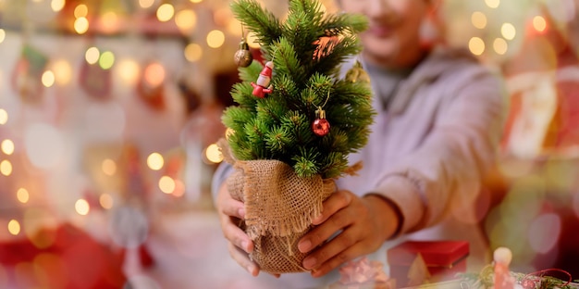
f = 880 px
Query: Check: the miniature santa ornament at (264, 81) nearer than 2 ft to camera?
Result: no
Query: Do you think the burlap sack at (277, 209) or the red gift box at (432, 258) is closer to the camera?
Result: burlap sack
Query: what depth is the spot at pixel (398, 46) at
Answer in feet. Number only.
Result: 5.3
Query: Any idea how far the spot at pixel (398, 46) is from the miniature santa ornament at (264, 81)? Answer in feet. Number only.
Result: 1.8
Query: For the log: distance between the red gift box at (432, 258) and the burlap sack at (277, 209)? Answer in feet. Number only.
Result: 1.1
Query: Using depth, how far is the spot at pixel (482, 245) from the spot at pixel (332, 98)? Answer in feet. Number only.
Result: 2.2
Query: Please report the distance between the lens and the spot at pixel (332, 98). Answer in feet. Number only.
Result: 3.7
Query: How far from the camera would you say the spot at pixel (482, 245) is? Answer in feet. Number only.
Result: 5.5
